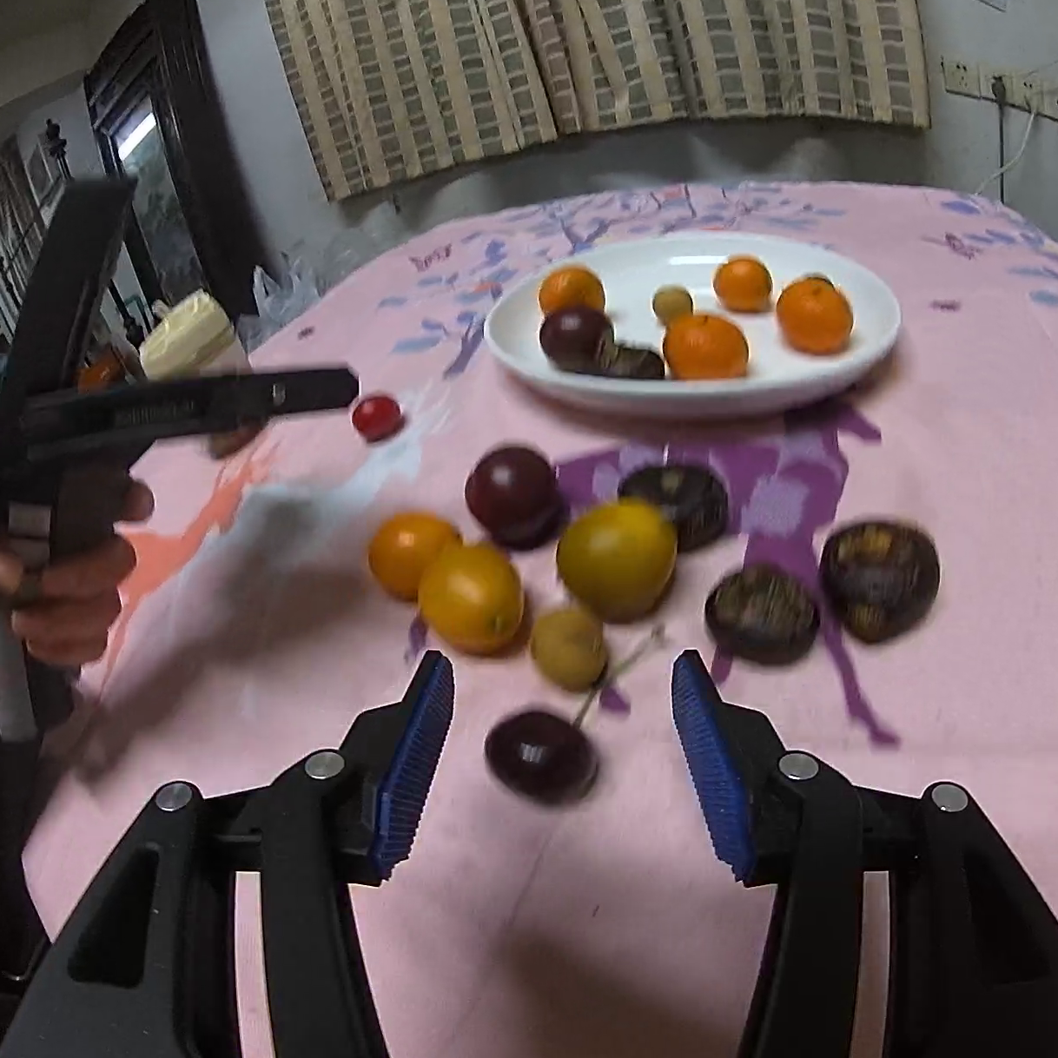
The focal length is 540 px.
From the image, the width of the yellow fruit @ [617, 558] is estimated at 4.0 cm.
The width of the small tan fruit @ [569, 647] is 2.4 cm.
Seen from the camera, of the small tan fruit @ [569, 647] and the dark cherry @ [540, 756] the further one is the small tan fruit.
